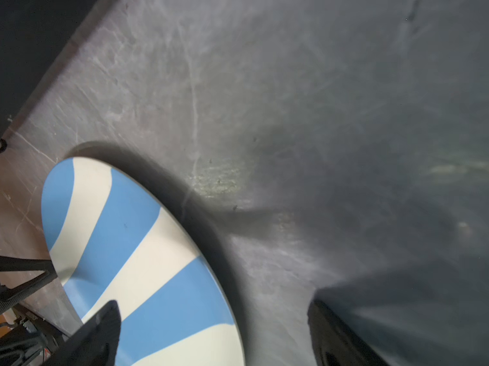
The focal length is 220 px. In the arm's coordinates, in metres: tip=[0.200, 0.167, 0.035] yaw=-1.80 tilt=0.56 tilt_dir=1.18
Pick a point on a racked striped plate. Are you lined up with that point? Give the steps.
Racked striped plate: at (125, 255)
Where the gripper would land: (236, 274)
Error right in the image: about -0.081 m
Error up in the image: about -0.016 m, after correcting for the viewing angle (in raw pixels, the point is above the landing spot)
Image right, in the arm's axes = (cos(yaw), sin(yaw)) = (cos(-1.80), sin(-1.80)) = (-0.227, -0.974)
Image up, in the arm's axes = (-sin(yaw), cos(yaw)) = (0.974, -0.227)
Move = error right * image right + error up * image up = -0.081 * (-0.227, -0.974) + (-0.016) * (0.974, -0.227) = (0.003, 0.083) m
New position = tip + move = (0.200, 0.167) + (0.003, 0.083) = (0.203, 0.250) m
Length of the move = sqrt(0.003^2 + 0.083^2) = 0.083 m
Lined up (within 0.02 m)? 0.083 >= 0.02, so no
